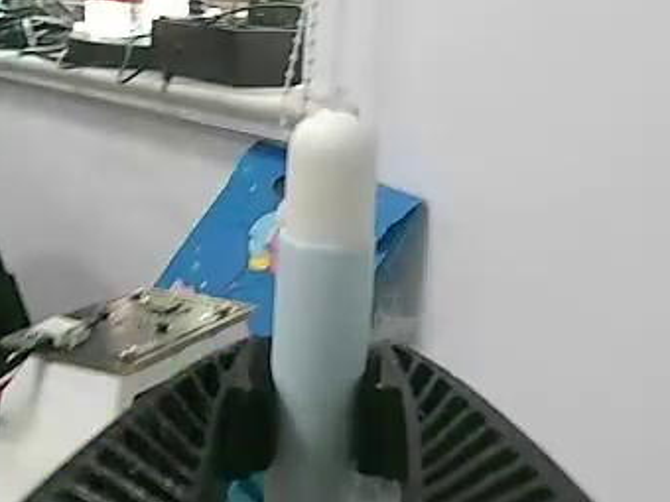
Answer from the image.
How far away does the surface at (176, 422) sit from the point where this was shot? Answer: Approximately 11.1 centimetres
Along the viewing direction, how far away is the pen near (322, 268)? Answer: Approximately 12.0 centimetres
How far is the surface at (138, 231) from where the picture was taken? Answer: Approximately 91.7 centimetres
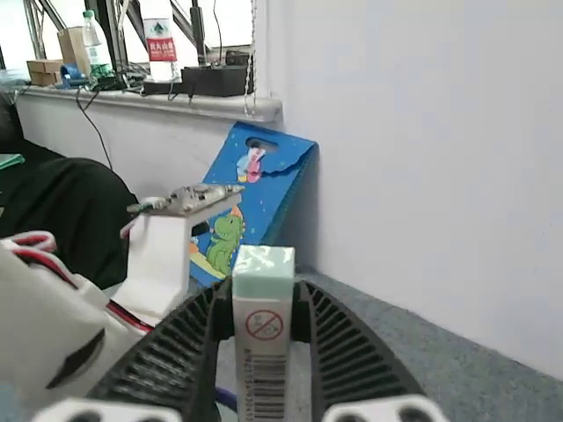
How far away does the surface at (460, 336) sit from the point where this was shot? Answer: Approximately 48.3 centimetres
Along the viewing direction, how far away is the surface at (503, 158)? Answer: Approximately 41.8 centimetres
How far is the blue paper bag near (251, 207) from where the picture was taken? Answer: Approximately 60.5 centimetres
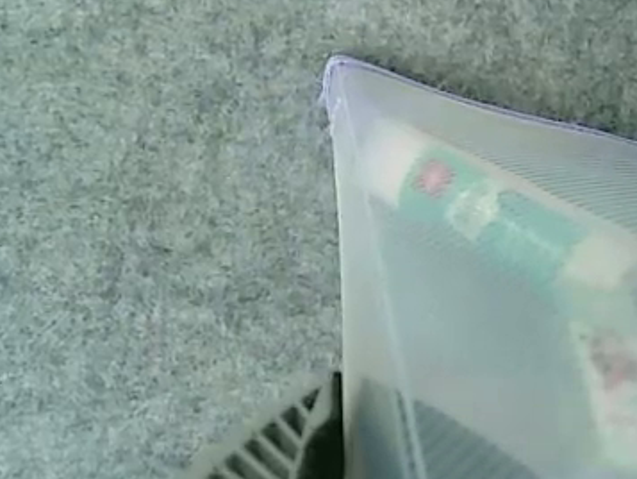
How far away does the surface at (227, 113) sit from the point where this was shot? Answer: Approximately 26.7 centimetres
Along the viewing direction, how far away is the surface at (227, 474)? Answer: Approximately 10.5 centimetres
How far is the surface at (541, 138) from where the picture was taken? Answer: Approximately 26.0 centimetres
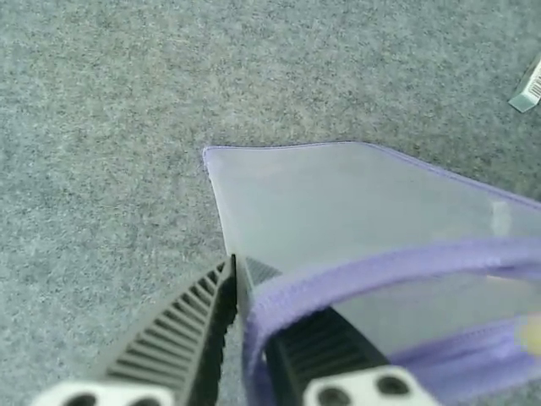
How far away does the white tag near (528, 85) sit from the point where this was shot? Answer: Approximately 31.0 centimetres
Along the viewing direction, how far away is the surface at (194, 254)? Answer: Approximately 27.3 centimetres
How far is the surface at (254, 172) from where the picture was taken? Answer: Approximately 27.1 centimetres
